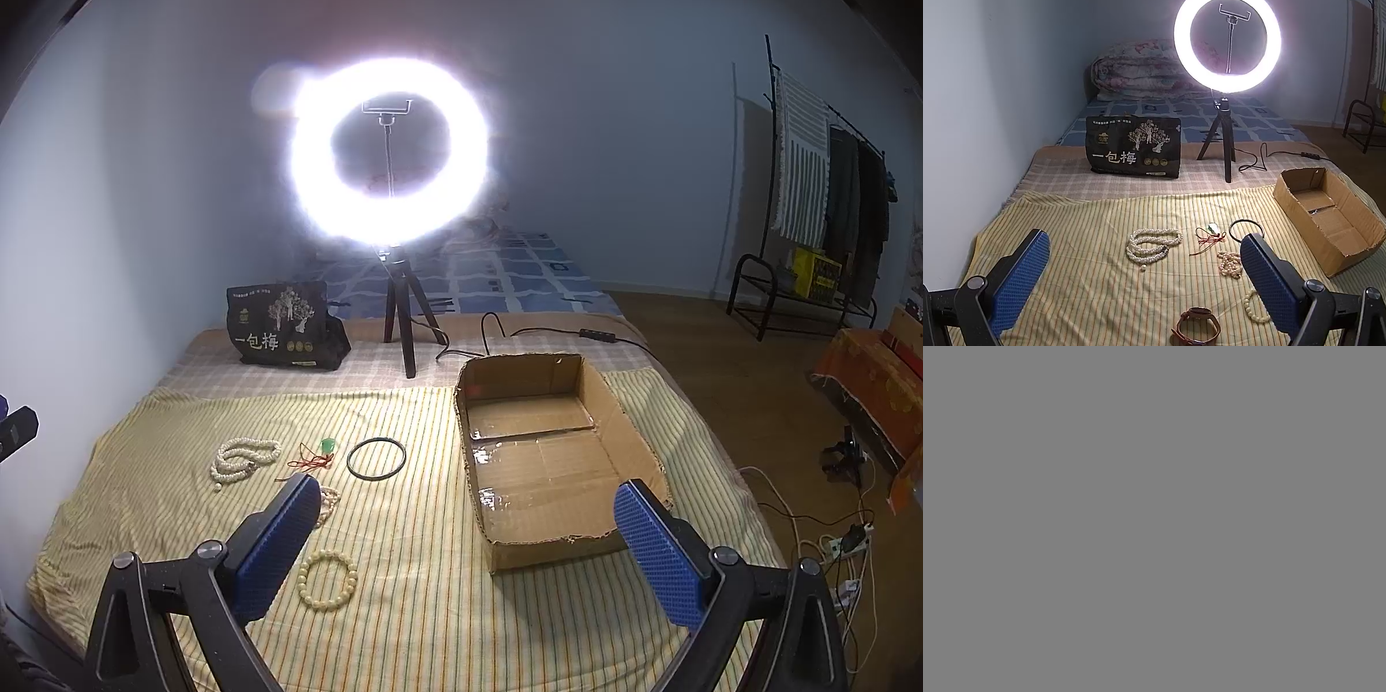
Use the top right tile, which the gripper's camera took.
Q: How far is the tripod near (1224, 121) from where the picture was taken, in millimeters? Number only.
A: 563
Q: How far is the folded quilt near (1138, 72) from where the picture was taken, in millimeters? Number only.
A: 1225
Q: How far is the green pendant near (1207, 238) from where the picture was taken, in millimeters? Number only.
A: 419
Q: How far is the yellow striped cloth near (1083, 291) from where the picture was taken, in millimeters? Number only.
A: 327
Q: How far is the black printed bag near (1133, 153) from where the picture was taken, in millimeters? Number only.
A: 588
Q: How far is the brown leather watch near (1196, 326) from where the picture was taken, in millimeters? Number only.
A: 276
